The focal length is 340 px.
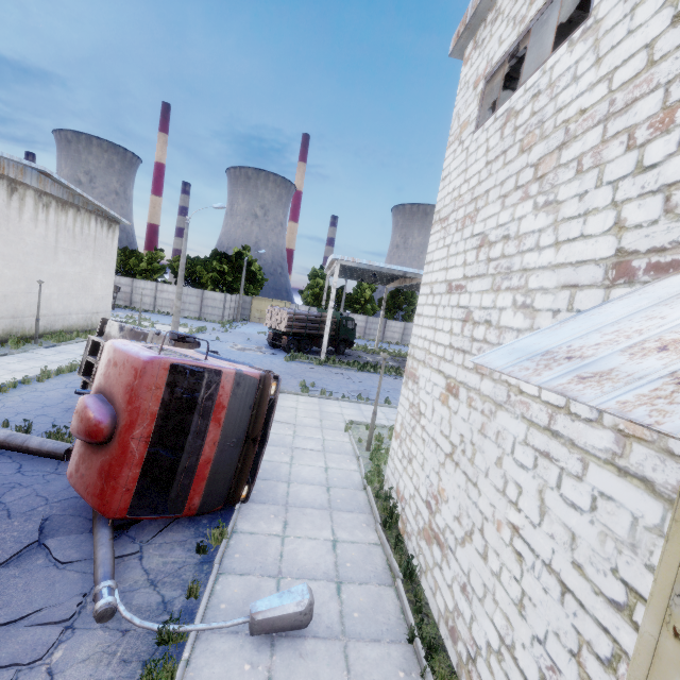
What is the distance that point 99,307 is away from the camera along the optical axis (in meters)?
24.3

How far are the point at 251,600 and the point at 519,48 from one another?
32.5 ft

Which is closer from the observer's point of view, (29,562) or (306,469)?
(29,562)

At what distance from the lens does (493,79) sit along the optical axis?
6535 mm

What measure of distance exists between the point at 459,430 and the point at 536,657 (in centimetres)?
273

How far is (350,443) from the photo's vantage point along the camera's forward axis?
38.5 ft

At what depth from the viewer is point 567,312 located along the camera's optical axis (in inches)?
143

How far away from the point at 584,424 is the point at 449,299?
3.84m

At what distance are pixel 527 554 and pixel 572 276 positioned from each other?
9.91ft

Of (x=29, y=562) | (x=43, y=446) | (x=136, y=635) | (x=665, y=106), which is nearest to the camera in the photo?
(x=665, y=106)

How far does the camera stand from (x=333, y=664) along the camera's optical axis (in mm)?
4441

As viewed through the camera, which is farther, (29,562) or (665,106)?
(29,562)

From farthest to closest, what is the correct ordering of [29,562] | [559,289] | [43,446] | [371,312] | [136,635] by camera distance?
[371,312] → [43,446] → [29,562] → [136,635] → [559,289]

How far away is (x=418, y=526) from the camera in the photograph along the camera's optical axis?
653cm

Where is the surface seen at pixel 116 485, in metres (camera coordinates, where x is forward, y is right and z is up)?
(5.65, -3.72, -2.41)

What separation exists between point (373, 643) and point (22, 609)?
470cm

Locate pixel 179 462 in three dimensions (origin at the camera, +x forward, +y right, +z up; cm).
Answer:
(718, -340, -259)

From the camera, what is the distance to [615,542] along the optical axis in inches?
108

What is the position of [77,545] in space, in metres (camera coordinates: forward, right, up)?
(5.59, -4.33, -3.38)

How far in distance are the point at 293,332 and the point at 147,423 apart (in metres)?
22.1

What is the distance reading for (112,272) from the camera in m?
25.2

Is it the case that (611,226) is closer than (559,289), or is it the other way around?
(611,226)

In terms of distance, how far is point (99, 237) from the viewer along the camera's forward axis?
23.1m
